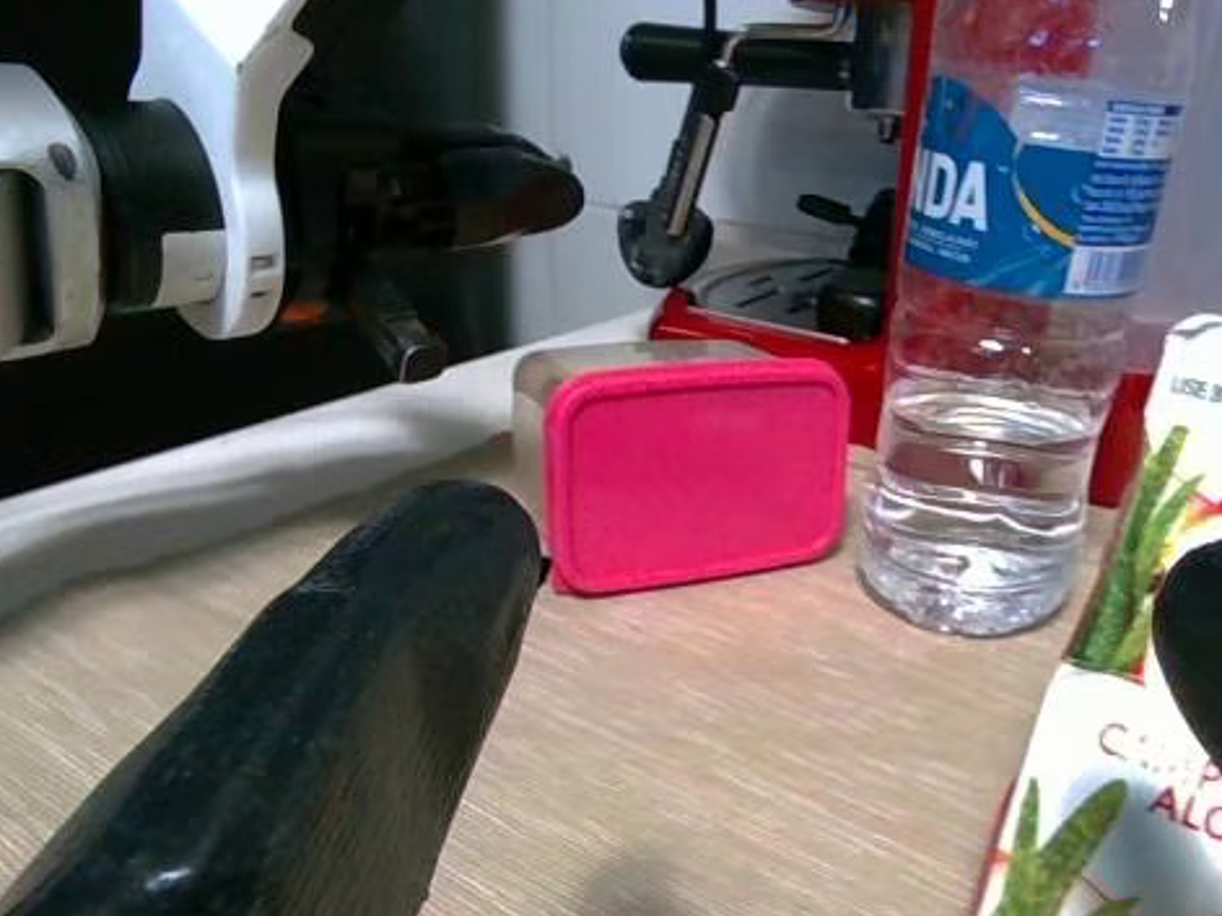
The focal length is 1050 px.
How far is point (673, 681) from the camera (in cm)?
26.1
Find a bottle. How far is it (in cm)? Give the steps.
Location: (1062, 29)
Edges: (909, 225), (1143, 260)
Size in pixels = sqrt((1143 - 909)^2 + (260 - 225)^2) = 237 px
Real size ≈ 5.8 cm
Depth = focal length * real size / size in pixels = 1050 * 5.8 / 237 = 25.7 cm
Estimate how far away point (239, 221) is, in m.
0.240
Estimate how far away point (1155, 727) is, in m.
0.149
